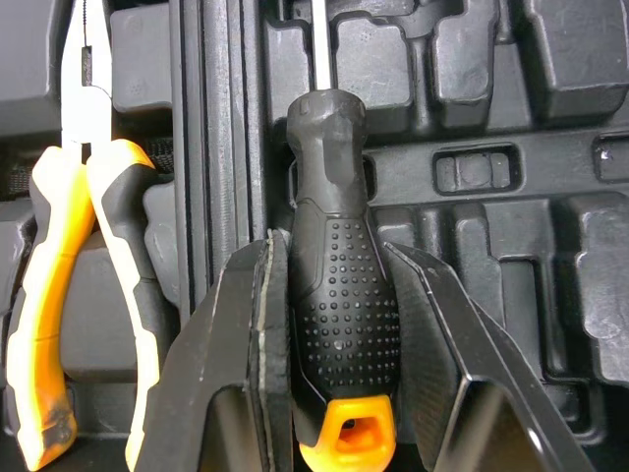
**Is the surface at (210, 161) less than 200 mm from the camera? Yes or no?**
Yes

**Tell me how far into the scene the black screwdriver at (340, 295) sits, measured from the camera.**
78 mm

**Relative to the camera, is the surface at (366, 131) farther off than the surface at (270, 453)? Yes or no?**
Yes

**Say the depth of the surface at (616, 376).**
98 mm

**If you stretched a string from the black screwdriver at (340, 295) straight to the surface at (270, 453), how long would it be?**
31 mm

**I'd like the distance from the camera to the surface at (318, 31).**
118 mm

**Calculate the distance from the surface at (87, 358) to the surface at (318, 31).**
125 mm

**Estimate how far from the lens the surface at (87, 358) is.**
121 mm

